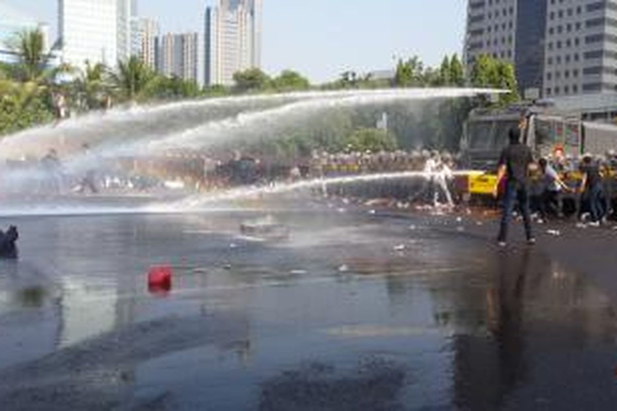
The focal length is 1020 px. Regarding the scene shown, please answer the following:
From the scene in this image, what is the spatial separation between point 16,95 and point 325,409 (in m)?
51.7

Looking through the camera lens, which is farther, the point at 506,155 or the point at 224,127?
the point at 224,127

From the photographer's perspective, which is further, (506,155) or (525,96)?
(525,96)

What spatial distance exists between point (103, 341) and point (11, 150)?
72.4 ft

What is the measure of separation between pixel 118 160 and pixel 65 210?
5.65 meters

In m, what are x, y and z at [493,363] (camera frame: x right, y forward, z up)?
(1.26, 6.96, -1.08)

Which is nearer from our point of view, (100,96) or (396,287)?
(396,287)

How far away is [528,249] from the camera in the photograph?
50.3 feet

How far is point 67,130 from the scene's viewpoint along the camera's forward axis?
2784cm

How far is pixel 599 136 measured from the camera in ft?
106

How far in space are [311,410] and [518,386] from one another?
1404 millimetres

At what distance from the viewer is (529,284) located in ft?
36.5

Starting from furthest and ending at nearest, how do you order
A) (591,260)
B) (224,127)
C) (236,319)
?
1. (224,127)
2. (591,260)
3. (236,319)

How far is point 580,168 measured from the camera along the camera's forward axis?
24.2 meters

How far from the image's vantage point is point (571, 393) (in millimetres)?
6137

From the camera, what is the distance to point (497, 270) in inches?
492

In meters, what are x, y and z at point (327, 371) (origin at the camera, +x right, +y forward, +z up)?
(0.12, 6.71, -1.09)

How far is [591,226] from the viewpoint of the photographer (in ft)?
71.0

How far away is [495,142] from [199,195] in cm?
1015

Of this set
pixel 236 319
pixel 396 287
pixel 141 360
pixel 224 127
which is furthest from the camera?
pixel 224 127

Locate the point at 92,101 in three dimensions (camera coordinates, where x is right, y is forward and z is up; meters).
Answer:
(-13.21, 62.75, 6.38)

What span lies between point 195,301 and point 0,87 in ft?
154

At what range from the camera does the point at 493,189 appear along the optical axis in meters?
28.0
